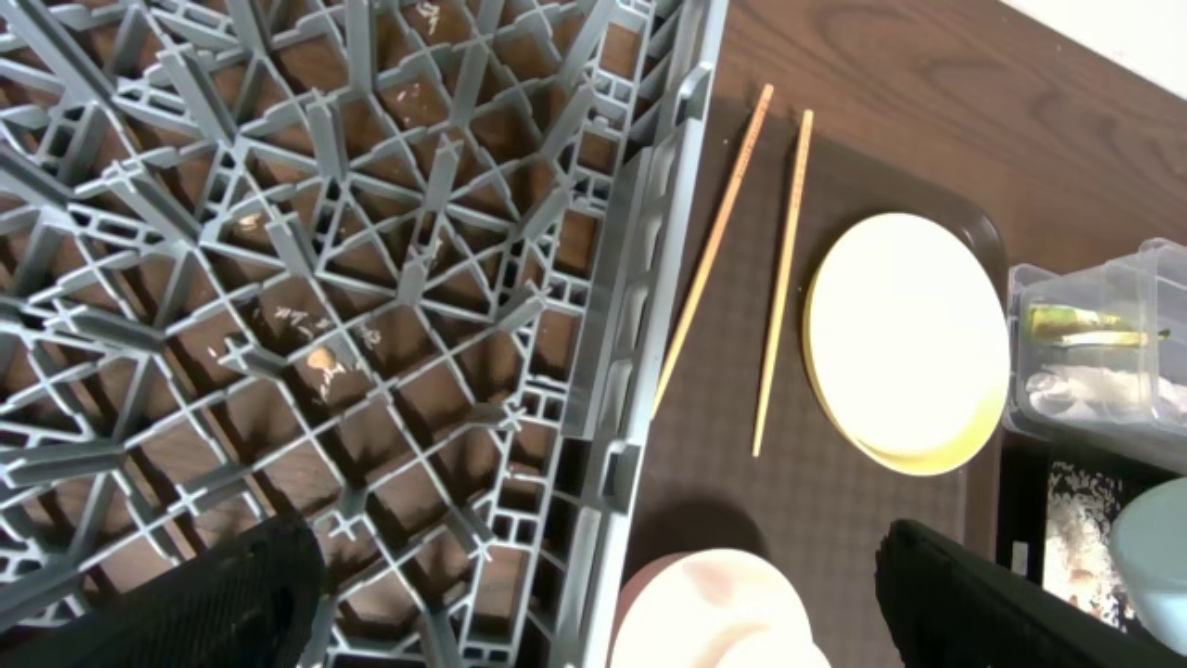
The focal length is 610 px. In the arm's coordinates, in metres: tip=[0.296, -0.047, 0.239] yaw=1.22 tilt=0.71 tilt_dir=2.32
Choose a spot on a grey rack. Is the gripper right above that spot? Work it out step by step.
Grey rack: at (121, 249)
Where the gripper would land: (432, 467)
Error right in the image: about -0.148 m
Error up in the image: about 0.102 m
Image right, in the arm's axes = (cos(yaw), sin(yaw)) = (cos(1.22), sin(1.22)) = (0.344, 0.939)
Image up, in the arm's axes = (-sin(yaw), cos(yaw)) = (-0.939, 0.344)
Move = error right * image right + error up * image up = -0.148 * (0.344, 0.939) + 0.102 * (-0.939, 0.344) = (-0.147, -0.104) m
Goal = tip + move = (0.296, -0.047) + (-0.147, -0.104) = (0.149, -0.151) m
Distance to move = sqrt((-0.147)^2 + (-0.104)^2) = 0.180 m
Lined up (within 0.02 m)? 0.180 >= 0.02, so no
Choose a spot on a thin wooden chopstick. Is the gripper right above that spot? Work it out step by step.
Thin wooden chopstick: at (805, 123)
Where the gripper would land: (432, 467)
Error right in the image: about 0.239 m
Error up in the image: about 0.232 m
Image right, in the arm's axes = (cos(yaw), sin(yaw)) = (cos(1.22), sin(1.22)) = (0.344, 0.939)
Image up, in the arm's axes = (-sin(yaw), cos(yaw)) = (-0.939, 0.344)
Move = error right * image right + error up * image up = 0.239 * (0.344, 0.939) + 0.232 * (-0.939, 0.344) = (-0.136, 0.304) m
Goal = tip + move = (0.296, -0.047) + (-0.136, 0.304) = (0.160, 0.257) m
Distance to move = sqrt((-0.136)^2 + 0.304^2) = 0.333 m
Lined up (within 0.02 m)? 0.333 >= 0.02, so no
